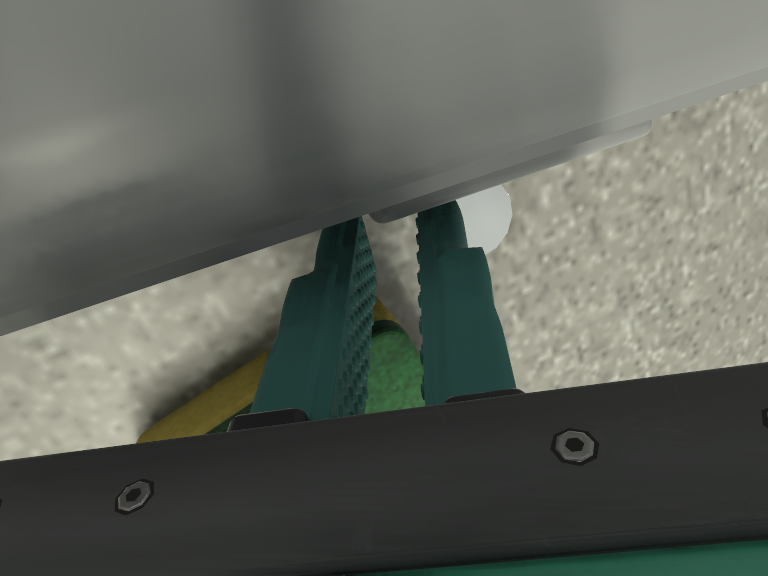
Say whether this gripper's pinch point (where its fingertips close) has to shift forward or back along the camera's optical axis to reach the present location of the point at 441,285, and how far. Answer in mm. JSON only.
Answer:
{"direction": "back", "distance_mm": 43}

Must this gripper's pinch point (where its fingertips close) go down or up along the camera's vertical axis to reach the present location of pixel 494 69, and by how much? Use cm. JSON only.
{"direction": "up", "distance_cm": 2.2}

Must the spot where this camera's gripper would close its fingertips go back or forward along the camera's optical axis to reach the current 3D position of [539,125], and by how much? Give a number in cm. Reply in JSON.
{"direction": "back", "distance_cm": 5.3}

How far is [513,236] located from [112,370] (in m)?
0.142

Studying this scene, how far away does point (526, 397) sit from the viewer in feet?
0.212

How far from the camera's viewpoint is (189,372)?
0.180m

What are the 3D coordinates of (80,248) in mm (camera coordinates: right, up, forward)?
(-44, 6, 81)

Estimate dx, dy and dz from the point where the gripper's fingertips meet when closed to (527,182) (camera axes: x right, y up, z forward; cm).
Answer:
(4.7, 2.3, 4.3)

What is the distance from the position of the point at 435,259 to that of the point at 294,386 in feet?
0.137

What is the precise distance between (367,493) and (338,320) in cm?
5.2

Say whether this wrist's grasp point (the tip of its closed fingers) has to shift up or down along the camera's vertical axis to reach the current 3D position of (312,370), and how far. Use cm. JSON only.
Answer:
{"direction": "down", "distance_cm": 2.8}

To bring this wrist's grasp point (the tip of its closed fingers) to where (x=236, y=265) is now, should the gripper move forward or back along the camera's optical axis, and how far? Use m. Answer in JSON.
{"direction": "forward", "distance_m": 0.021}

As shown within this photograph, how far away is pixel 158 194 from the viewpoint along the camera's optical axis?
0.265 ft

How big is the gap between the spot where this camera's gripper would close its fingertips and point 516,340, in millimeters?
90

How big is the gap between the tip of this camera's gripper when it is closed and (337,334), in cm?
5.4

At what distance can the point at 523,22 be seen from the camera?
0.089 meters

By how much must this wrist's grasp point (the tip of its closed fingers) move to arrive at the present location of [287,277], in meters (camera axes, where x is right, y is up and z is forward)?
(-0.035, -0.011, 0.027)

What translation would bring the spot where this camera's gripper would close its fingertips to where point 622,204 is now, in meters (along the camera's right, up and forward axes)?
(0.088, 0.018, 0.060)

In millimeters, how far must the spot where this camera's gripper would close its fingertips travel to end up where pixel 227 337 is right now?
68

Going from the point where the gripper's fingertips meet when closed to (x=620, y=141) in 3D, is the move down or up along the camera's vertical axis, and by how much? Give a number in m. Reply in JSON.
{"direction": "up", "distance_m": 0.019}
